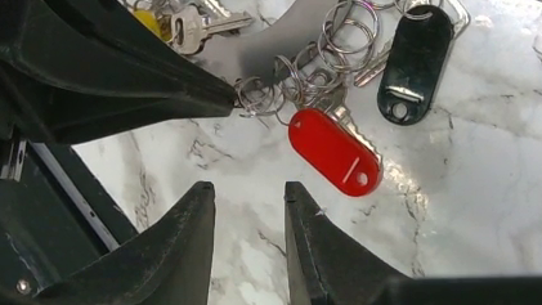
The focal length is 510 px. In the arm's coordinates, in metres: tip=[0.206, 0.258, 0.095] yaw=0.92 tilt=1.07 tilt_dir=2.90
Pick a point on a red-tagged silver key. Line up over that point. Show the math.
Red-tagged silver key: at (336, 152)
Spot straight below the gripper: (364, 181)
Gap right in the image: about -0.012 m
Gap up in the image: about 0.012 m
Image right, in the arm's axes = (cos(yaw), sin(yaw)) = (cos(0.92), sin(0.92)) = (0.606, 0.796)
Image up, in the arm's axes = (-sin(yaw), cos(yaw)) = (-0.796, 0.606)
Move = gap right * image right + gap up * image up = -0.012 * (0.606, 0.796) + 0.012 * (-0.796, 0.606) = (-0.017, -0.002) m
Goal = tip + move = (0.206, 0.258) + (-0.017, -0.002) = (0.189, 0.256) m
Distance to move = sqrt((-0.017)^2 + (-0.002)^2) = 0.017 m
Already lined up (within 0.02 m)? 0.017 < 0.02, so yes
